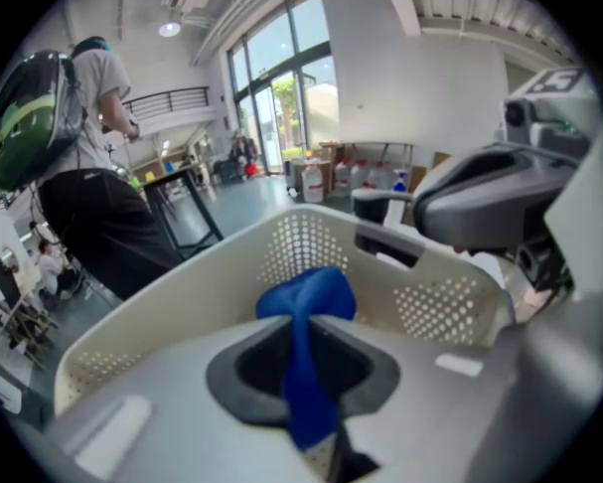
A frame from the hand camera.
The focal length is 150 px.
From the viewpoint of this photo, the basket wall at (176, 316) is 12 cm away.
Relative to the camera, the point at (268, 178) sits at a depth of 373 cm.
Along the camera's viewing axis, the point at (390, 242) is 14 cm out.
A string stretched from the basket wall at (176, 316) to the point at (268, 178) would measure 408 cm.
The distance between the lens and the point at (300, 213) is 20 cm.
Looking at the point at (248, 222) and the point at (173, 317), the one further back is the point at (248, 222).
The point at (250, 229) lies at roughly 16 cm from the camera.
